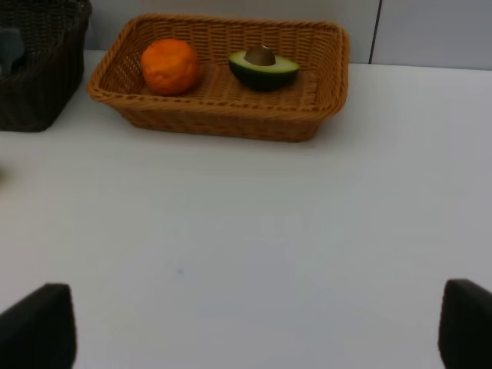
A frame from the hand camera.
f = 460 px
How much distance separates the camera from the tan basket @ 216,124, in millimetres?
536 millimetres
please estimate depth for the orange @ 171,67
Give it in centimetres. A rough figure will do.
56 centimetres
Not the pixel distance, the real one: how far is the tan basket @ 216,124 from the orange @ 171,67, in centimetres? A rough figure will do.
10 centimetres
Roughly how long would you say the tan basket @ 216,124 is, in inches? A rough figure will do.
12 inches
